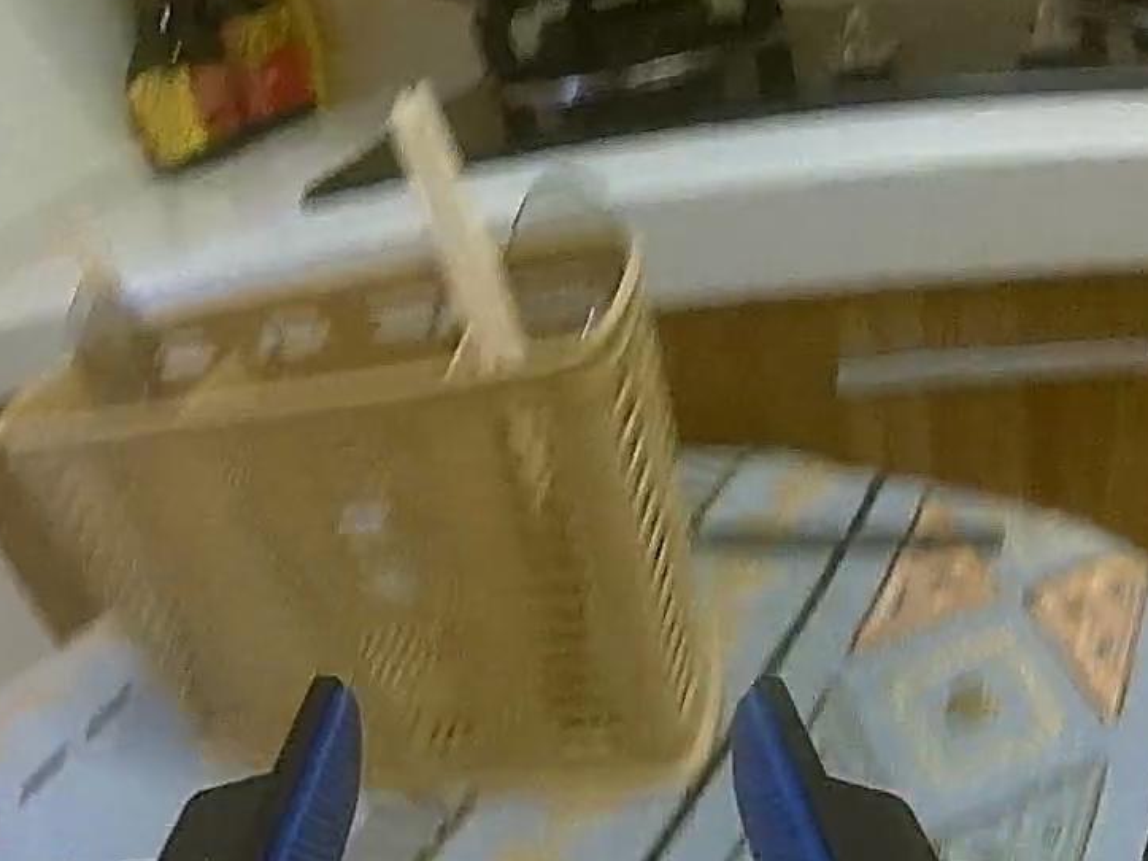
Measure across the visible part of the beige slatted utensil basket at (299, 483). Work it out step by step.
Actual size ≈ 15.7 cm
Edges: (313, 286), (394, 786)
Size in pixels = √((394 - 313)² + (786 - 286)²) = 507 px
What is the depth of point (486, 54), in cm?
69.4
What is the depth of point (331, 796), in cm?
10.2
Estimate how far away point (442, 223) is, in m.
0.254
